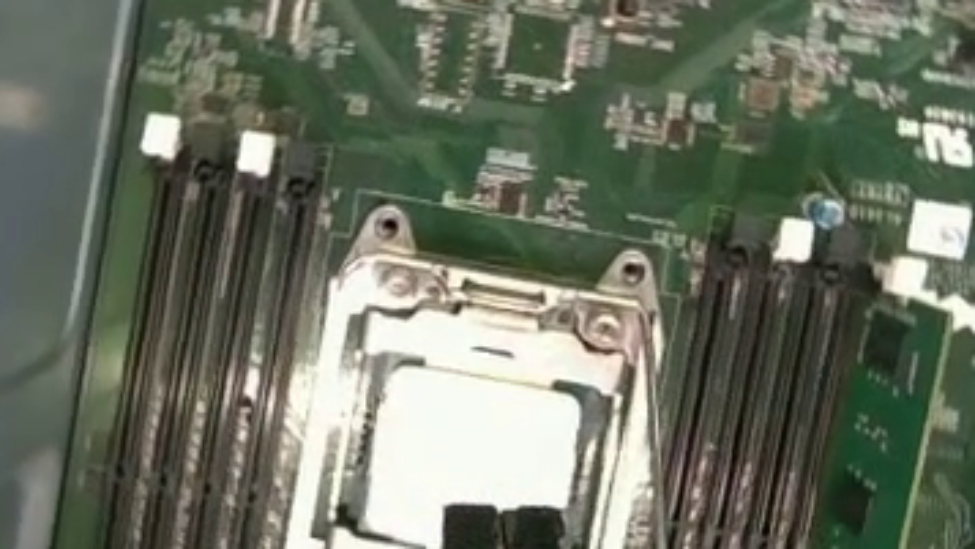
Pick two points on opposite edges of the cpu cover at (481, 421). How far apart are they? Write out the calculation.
Physical span ~ 8.0 cm
Opposite edges: (305, 424), (660, 419)
Span in pixels = sqrt((660 - 305)**2 + (424 - 419)**2) = 355 px
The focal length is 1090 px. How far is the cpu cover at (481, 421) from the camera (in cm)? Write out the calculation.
Distance from the camera = focal length * physical span / span in pixels = 1090 * 8.0 / 355 = 24.6 cm
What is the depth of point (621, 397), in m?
0.24
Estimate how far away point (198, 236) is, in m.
0.24
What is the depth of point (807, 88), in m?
0.24
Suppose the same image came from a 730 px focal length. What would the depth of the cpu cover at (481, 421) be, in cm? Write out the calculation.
Distance from the camera = focal length * physical span / span in pixels = 730 * 8.0 / 355 = 16.5 cm
